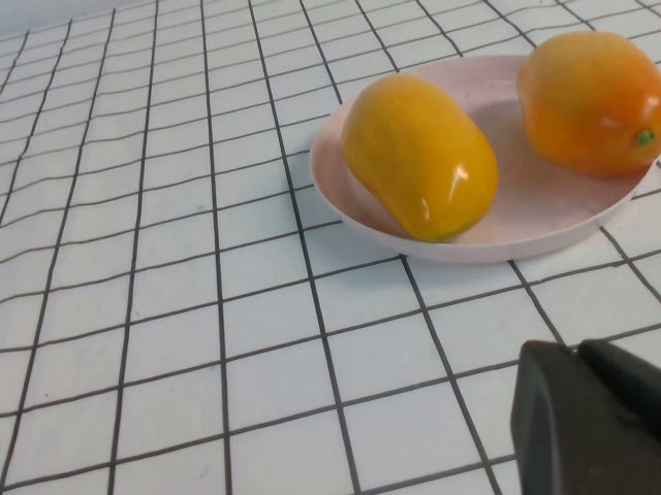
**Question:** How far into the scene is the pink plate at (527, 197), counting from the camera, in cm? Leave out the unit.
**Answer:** 32.5

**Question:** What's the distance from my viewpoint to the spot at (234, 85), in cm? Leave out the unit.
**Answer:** 49.3

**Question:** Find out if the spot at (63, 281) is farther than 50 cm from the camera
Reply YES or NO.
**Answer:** NO.

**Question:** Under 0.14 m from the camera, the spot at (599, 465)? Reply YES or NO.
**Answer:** YES.

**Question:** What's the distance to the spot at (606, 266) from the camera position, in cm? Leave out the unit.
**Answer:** 28.5

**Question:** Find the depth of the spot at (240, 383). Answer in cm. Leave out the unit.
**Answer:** 27.5

